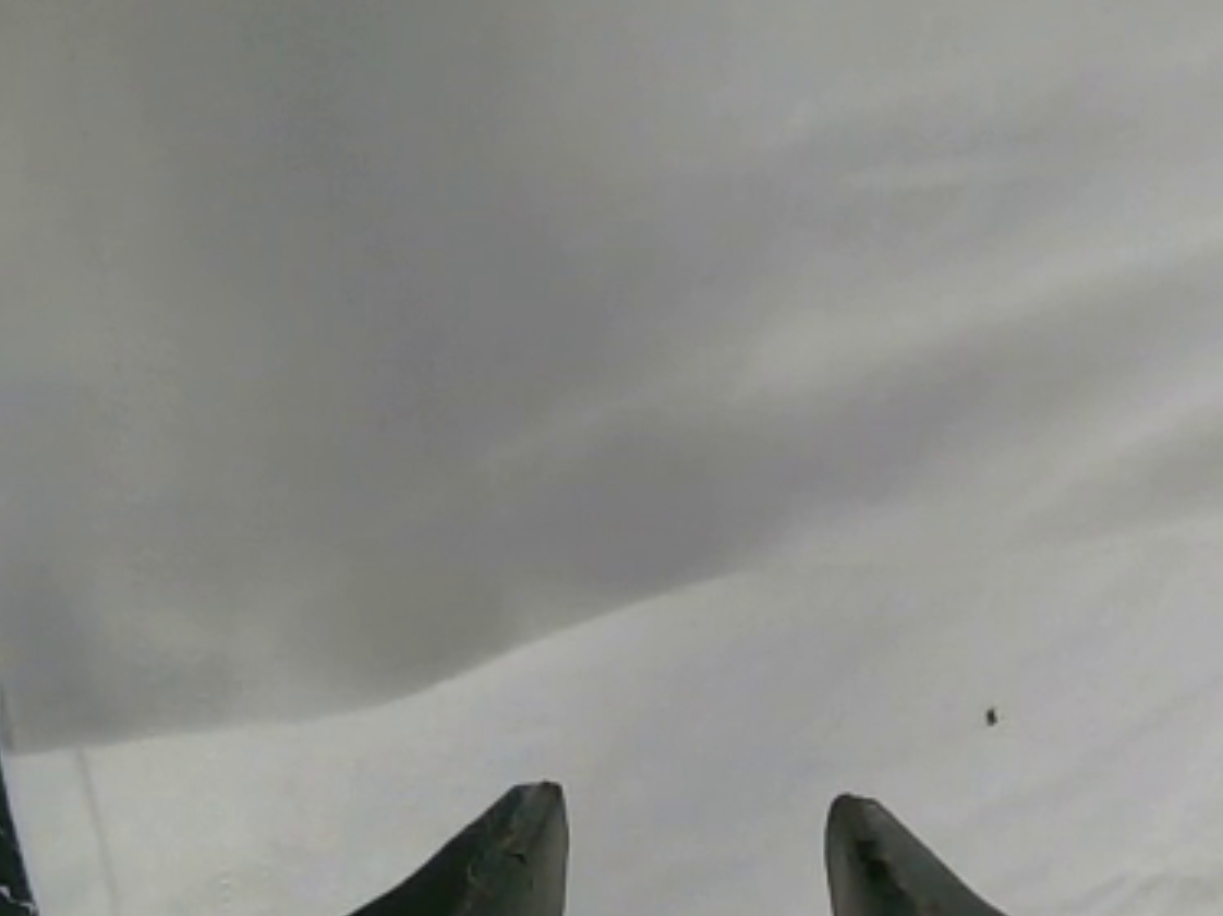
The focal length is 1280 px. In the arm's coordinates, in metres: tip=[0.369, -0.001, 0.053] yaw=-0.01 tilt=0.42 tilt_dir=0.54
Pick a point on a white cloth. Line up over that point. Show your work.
White cloth: at (658, 332)
Going straight down, the gripper lands at: (598, 632)
Offset right in the image ≈ 0.008 m
Offset up in the image ≈ 0.045 m
Image right, in the arm's axes = (cos(yaw), sin(yaw)) = (cos(-0.01), sin(-0.01)) = (1.000, -0.010)
Image up, in the arm's axes = (-sin(yaw), cos(yaw)) = (0.010, 1.000)
Move = offset right × image right + offset up × image up = 0.008 × (1.000, -0.010) + 0.045 × (0.010, 1.000) = (0.008, 0.045) m
Target = tip + move = (0.369, -0.001) + (0.008, 0.045) = (0.377, 0.044) m
Distance to move = √(0.008² + 0.045²) = 0.046 m
Lined up already (within 0.02 m)? 0.046 ≥ 0.02, so no
